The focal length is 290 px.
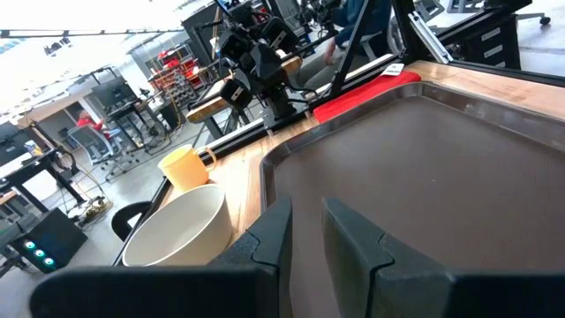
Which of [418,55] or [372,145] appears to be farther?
[418,55]

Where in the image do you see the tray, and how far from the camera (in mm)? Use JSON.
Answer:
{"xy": [442, 159], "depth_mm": 364}

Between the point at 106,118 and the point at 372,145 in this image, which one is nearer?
the point at 372,145

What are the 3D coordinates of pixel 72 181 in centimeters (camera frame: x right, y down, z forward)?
(-304.1, 29.1, 406.5)

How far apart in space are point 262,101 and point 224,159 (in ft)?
0.621

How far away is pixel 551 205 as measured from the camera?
9.79 inches

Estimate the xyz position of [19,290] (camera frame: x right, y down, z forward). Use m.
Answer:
(-2.514, 1.224, 2.694)

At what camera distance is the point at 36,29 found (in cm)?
426.4

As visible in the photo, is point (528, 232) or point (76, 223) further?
point (76, 223)

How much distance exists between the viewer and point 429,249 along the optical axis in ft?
0.881

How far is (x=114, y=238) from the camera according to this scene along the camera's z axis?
2.782 m

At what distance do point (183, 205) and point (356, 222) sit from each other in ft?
1.523

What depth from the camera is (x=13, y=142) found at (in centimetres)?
321.7

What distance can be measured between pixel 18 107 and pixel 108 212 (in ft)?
8.020

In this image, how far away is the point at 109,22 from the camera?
4682 mm

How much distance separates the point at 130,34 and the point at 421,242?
5.791 meters

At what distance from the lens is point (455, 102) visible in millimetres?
443

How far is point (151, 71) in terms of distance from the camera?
16.667 ft
